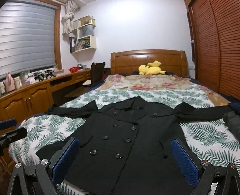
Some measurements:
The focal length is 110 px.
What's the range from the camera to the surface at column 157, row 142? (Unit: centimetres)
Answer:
33.2 centimetres
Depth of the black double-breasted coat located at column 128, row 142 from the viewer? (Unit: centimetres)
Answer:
36.3 centimetres
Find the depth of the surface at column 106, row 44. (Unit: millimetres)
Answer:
2173 millimetres
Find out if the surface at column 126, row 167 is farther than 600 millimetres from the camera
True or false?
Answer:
false
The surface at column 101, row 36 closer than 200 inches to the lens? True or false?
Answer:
true
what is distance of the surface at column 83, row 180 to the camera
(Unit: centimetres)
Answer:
20.7 centimetres
